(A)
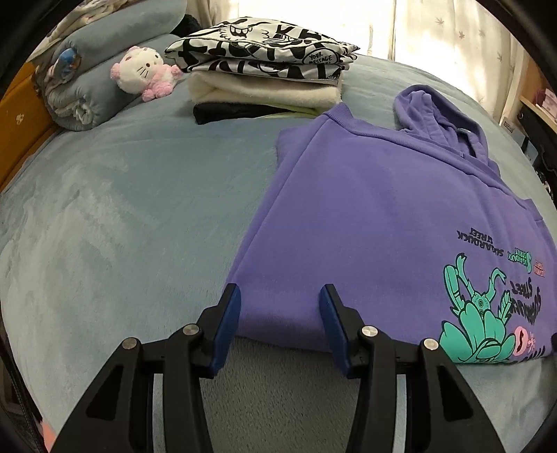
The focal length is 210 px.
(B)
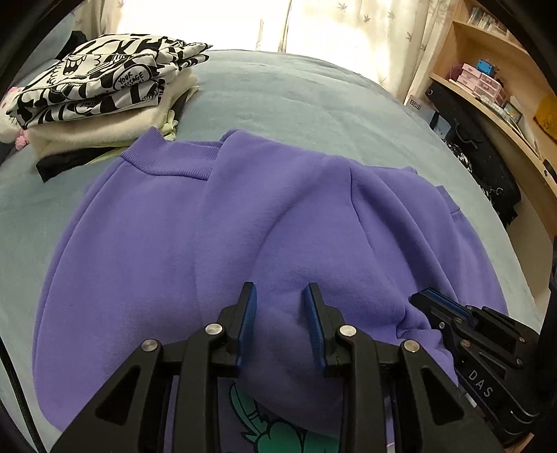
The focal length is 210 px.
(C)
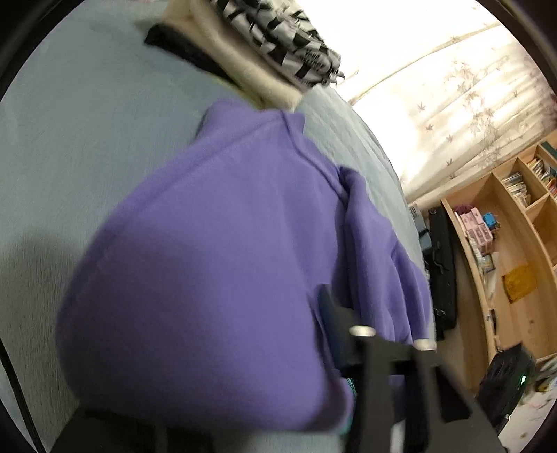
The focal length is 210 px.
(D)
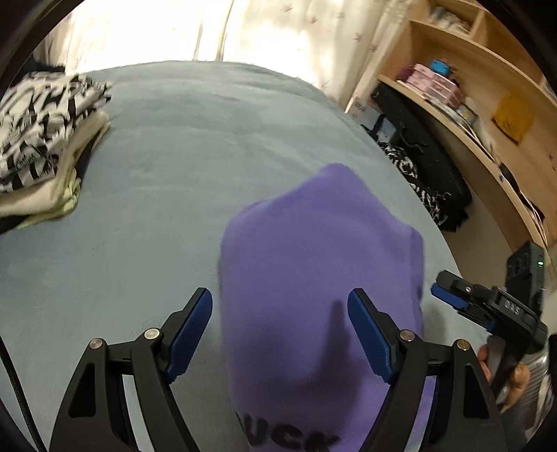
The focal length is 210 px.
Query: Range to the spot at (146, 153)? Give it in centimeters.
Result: Approximately 27.2 cm
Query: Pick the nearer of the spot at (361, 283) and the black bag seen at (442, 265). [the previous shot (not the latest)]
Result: The spot at (361, 283)
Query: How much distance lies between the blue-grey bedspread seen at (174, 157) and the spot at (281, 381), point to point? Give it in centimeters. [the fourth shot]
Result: Approximately 31.7 cm
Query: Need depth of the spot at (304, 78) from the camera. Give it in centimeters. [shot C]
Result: Approximately 20.3 cm
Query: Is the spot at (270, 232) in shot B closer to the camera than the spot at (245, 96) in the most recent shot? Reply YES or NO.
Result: YES
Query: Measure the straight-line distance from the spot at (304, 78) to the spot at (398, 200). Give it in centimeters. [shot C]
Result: Approximately 64.1 cm
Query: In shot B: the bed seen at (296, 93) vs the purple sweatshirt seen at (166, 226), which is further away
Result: The bed
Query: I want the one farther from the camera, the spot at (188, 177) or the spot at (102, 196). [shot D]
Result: The spot at (188, 177)
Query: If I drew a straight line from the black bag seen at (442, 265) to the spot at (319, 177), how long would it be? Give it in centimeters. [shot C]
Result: Approximately 113.3 cm
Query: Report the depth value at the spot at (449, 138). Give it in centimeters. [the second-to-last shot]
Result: Approximately 89.7 cm
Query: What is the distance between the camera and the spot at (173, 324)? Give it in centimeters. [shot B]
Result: Approximately 10.1 cm
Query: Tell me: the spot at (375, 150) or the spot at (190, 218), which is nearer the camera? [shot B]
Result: The spot at (190, 218)
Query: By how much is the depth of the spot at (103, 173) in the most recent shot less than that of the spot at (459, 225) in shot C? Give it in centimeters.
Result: 69.0 cm
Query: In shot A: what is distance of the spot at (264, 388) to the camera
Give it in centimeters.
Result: Approximately 10.0 cm
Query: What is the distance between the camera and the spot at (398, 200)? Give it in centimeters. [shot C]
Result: Approximately 69.2 cm
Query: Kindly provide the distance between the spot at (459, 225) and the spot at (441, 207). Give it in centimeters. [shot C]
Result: Approximately 17.7 cm
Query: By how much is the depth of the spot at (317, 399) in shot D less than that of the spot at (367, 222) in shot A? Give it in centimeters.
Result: 5.7 cm
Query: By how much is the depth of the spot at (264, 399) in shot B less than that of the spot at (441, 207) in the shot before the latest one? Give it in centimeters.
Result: 96.5 cm
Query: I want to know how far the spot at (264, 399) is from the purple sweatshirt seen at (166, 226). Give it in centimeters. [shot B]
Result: Approximately 12.5 cm
